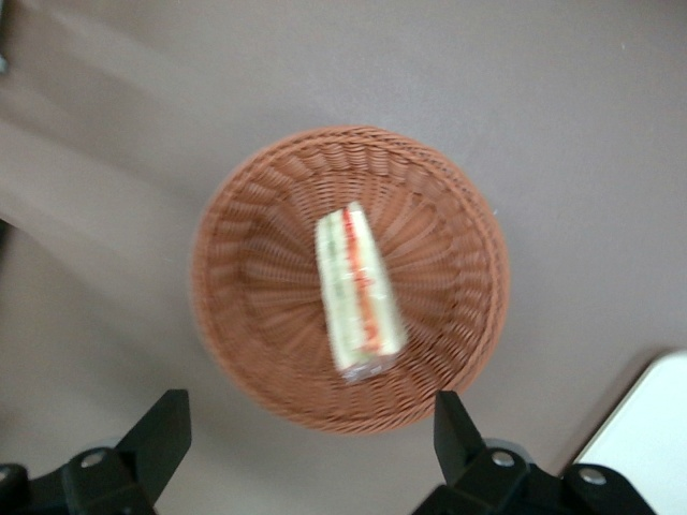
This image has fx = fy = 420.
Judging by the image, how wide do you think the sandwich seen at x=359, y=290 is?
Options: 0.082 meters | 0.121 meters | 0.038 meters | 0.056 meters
0.056 meters
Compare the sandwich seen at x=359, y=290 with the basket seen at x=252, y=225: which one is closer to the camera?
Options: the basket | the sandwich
the sandwich
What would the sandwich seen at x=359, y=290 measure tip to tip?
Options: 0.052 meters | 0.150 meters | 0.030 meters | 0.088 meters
0.150 meters
